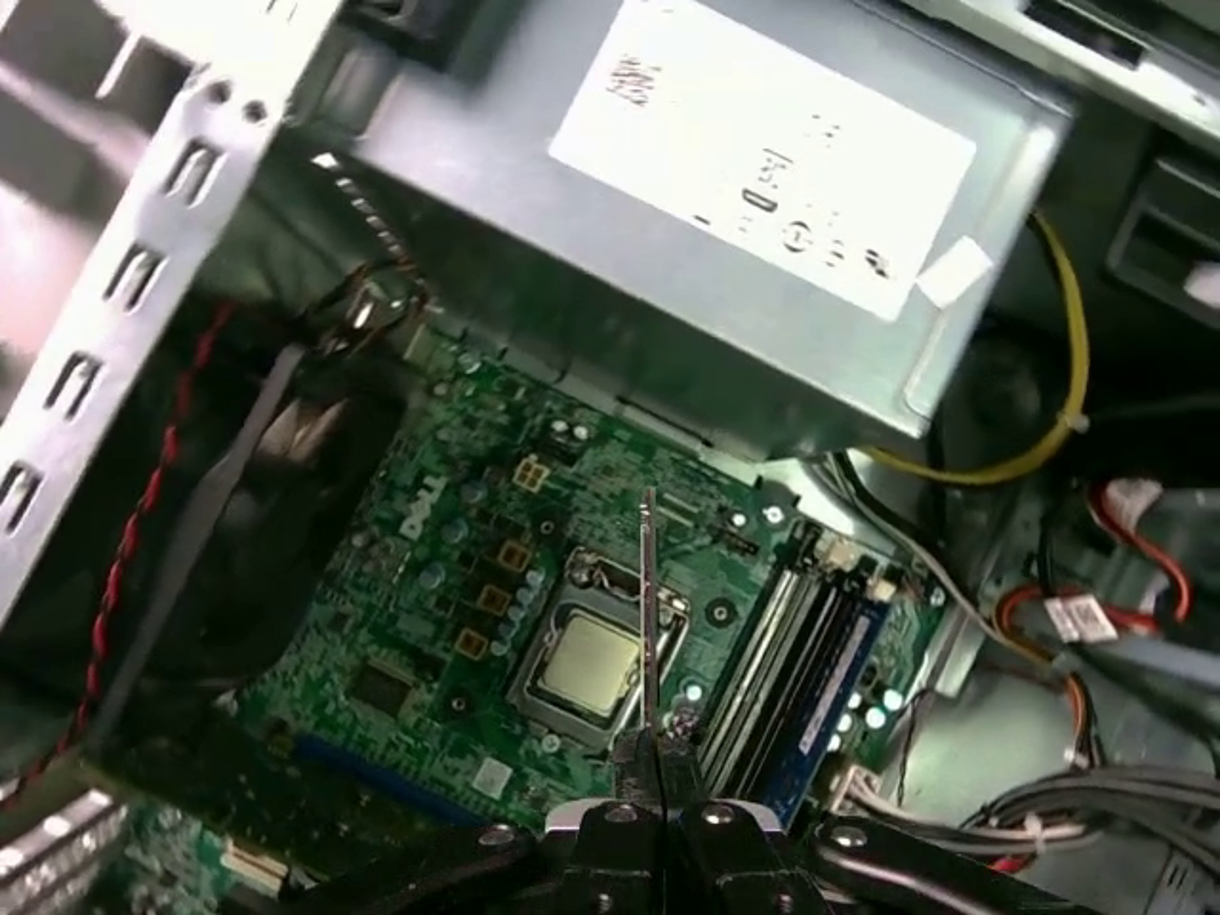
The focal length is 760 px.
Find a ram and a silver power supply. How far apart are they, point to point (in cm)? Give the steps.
Ram: pixel (828, 691), depth ≈ 27.4 cm
Silver power supply: pixel (725, 172), depth ≈ 15.4 cm
Gap in the image plane ≈ 15.2 cm
Depth gap = 27.4 - 15.4 = 12.0 cm
Total distance = √(gap in the image plane² + depth gap²) = √(15.2² + 12.0²) = 19.4 cm
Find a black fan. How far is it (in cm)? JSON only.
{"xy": [288, 517], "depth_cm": 19.0}
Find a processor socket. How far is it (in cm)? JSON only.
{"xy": [588, 664], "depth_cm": 28.4}
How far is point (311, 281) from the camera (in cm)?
20.8
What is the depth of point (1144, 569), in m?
0.305
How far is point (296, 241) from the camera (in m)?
0.193
